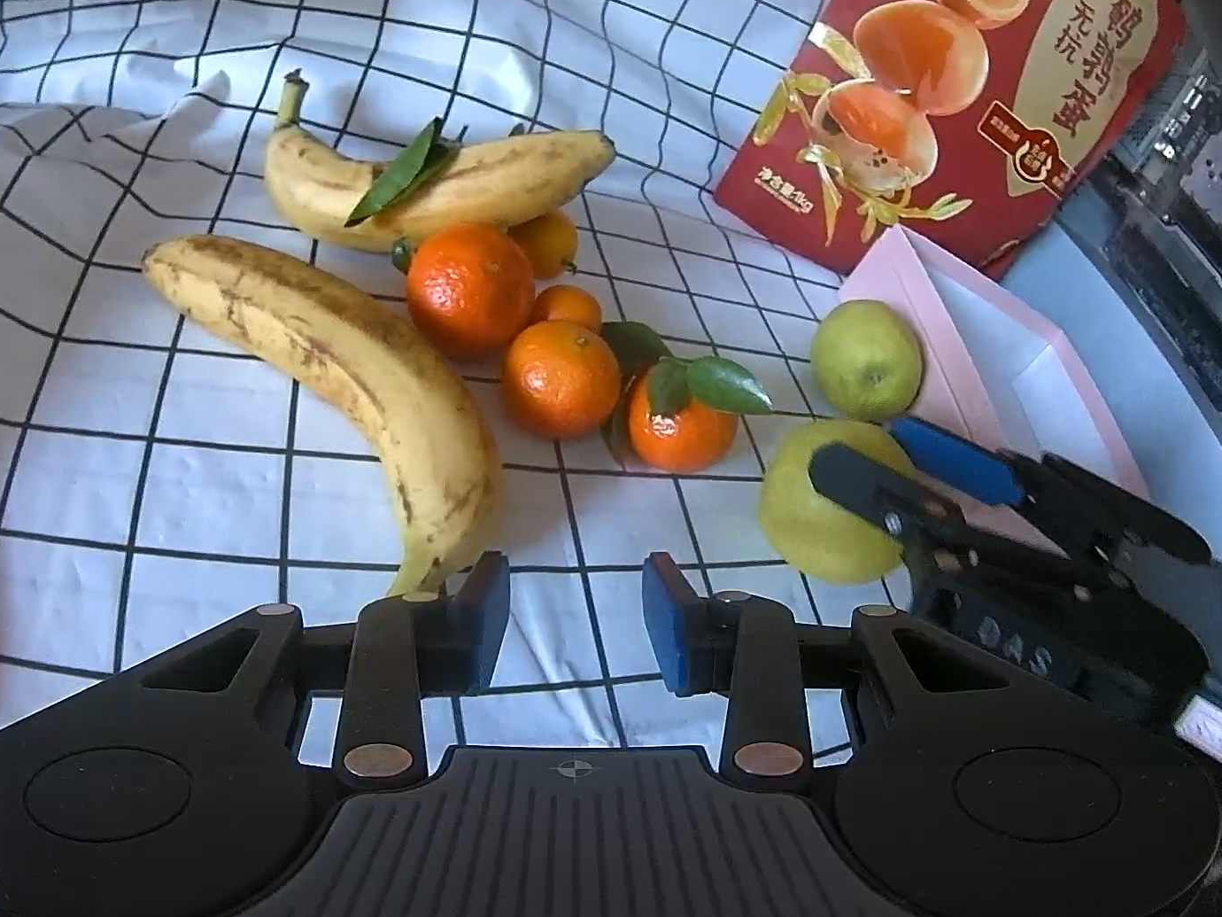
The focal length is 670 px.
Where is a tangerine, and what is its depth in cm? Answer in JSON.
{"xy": [469, 280], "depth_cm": 22.3}
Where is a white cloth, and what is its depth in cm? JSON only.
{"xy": [85, 485], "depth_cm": 16.1}
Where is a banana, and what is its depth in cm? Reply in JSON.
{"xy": [312, 324], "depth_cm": 19.5}
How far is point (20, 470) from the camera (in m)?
0.153
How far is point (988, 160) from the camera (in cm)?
35.4
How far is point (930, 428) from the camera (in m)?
0.230
